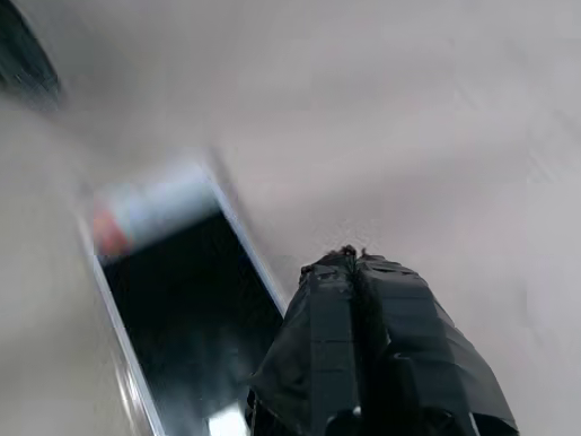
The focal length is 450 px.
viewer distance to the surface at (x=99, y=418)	15.3 cm
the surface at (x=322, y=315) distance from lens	6.7 cm
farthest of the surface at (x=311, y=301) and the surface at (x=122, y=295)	The surface at (x=122, y=295)
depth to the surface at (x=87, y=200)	19.9 cm
